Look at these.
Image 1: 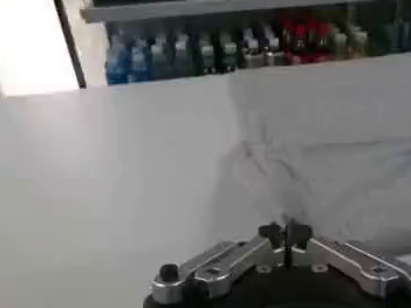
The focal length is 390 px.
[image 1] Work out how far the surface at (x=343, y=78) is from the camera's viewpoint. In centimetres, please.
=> approx. 41.5 cm
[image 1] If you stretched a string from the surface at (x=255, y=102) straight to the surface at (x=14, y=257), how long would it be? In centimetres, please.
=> approx. 24.0 cm
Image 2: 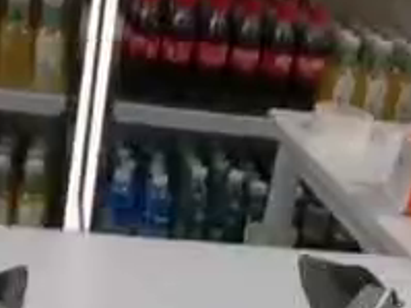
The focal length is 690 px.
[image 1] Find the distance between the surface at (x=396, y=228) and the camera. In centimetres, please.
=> approx. 21.9 cm
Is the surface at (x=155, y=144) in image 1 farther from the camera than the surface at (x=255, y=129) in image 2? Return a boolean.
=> false
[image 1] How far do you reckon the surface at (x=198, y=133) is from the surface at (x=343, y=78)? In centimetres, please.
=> approx. 18.4 cm
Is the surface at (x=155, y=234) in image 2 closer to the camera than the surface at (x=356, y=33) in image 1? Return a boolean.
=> false
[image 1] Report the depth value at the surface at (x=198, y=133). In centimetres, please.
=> approx. 35.3 cm
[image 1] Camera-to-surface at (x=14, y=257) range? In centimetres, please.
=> approx. 25.5 cm
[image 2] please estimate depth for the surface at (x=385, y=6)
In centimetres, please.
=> approx. 177.5 cm
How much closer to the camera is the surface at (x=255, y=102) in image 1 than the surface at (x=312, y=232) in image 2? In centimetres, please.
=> 116.0 cm
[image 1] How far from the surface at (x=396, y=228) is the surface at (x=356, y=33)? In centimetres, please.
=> approx. 114.5 cm
